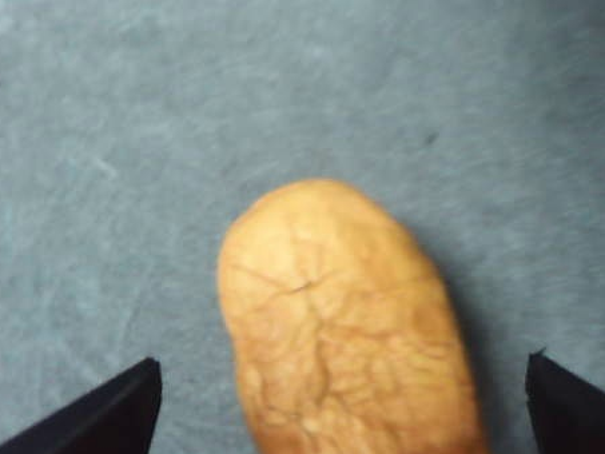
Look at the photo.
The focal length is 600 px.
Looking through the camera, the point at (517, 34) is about 189 millimetres away.
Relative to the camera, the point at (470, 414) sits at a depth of 127 millimetres.
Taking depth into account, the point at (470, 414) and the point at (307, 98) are 109 millimetres apart.
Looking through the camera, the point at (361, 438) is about 124 millimetres away.
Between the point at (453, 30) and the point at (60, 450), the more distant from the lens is the point at (453, 30).
